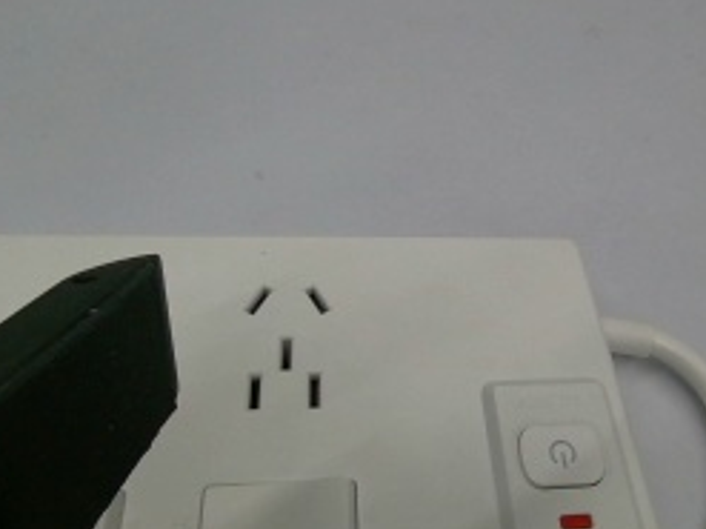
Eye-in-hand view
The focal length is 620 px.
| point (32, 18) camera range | 248 mm |
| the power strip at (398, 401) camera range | 133 mm |
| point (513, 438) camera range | 126 mm |
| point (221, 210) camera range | 196 mm |
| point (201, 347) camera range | 141 mm |
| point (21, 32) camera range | 243 mm |
